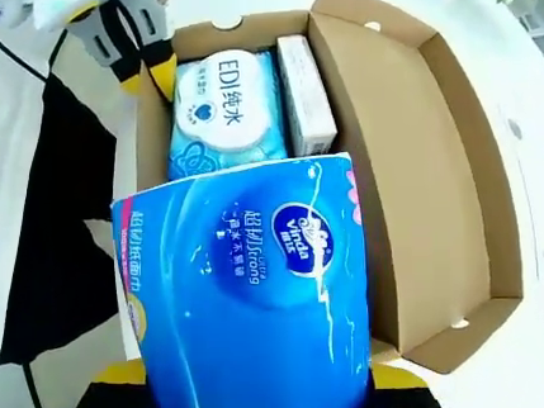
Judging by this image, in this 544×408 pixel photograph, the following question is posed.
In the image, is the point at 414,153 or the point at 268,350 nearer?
the point at 268,350

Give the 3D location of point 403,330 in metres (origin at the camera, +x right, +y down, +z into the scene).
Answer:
(0.087, 0.077, 0.144)

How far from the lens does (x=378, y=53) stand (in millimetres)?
215

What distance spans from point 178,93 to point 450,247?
0.868 feet

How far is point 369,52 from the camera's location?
210 mm

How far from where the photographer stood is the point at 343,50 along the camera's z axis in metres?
0.197

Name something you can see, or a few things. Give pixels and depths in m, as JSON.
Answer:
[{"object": "blue soft tissue pack", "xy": [250, 328], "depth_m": 0.077}]

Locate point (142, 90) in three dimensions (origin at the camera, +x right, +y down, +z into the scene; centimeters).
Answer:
(-10.2, -9.8, 18.8)

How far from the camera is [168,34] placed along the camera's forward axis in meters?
0.181

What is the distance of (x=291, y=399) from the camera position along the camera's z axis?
0.071 m

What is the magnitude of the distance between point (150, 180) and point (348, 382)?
17.6 centimetres

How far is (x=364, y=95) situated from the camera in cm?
18.6

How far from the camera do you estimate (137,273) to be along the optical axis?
3.20 inches

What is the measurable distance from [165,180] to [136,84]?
0.100 m

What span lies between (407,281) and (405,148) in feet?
0.325

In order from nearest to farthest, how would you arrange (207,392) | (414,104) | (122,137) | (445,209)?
(207,392), (445,209), (414,104), (122,137)

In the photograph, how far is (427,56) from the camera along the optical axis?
244 mm

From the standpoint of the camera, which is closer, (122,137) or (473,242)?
(473,242)
